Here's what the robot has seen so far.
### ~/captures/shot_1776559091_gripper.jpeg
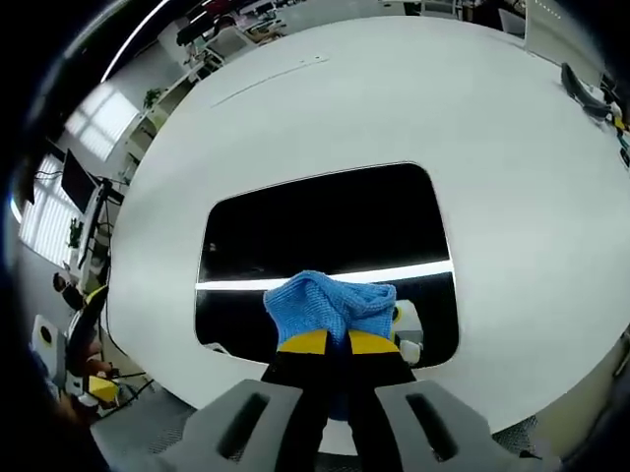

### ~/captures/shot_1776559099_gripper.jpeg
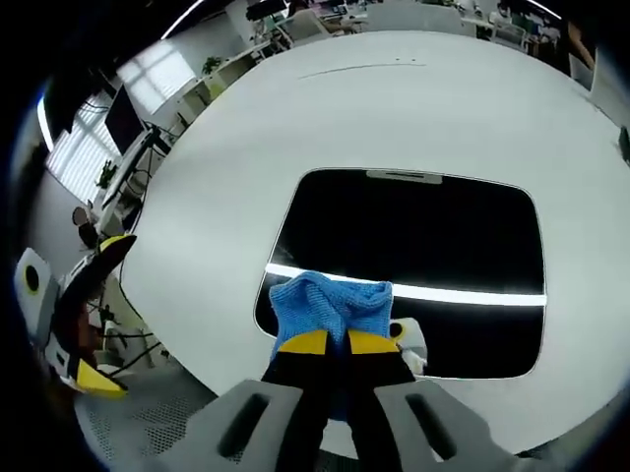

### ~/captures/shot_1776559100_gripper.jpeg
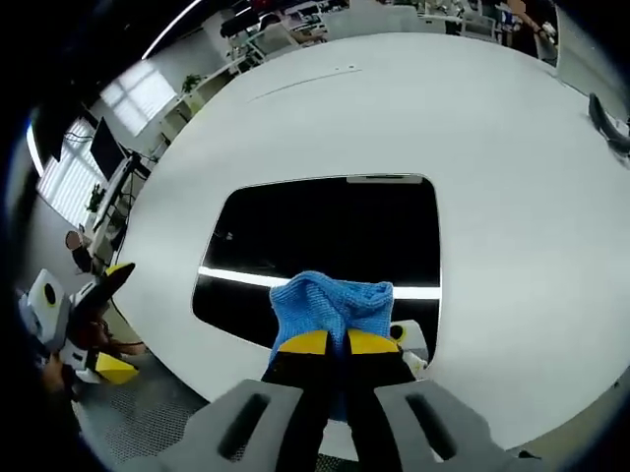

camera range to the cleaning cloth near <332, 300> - 10.6 centimeters.
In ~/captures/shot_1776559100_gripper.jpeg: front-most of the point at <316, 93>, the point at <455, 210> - The point at <455, 210>.
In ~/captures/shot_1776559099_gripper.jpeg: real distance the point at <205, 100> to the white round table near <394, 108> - 487.8 centimeters.
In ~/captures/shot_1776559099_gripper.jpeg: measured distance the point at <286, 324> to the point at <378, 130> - 21.6 centimeters.
